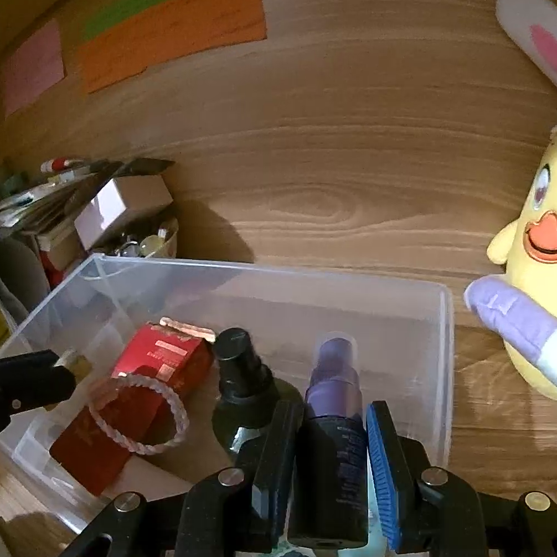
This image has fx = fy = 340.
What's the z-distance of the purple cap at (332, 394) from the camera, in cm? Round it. It's 12 cm away.
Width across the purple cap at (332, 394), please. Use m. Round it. Something like 0.02 m.
